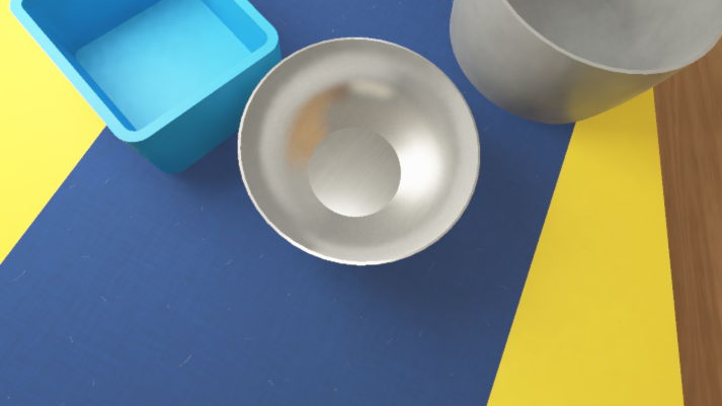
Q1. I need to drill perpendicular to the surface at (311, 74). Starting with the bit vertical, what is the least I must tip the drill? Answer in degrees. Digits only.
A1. 69

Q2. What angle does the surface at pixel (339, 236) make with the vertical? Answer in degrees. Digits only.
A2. 50

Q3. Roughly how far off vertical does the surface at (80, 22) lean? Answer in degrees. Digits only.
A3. 0

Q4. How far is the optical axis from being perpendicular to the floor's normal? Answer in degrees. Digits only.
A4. 76

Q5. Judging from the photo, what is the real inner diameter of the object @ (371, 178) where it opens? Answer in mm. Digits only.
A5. 184

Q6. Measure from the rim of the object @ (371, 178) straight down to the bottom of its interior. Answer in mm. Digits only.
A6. 74

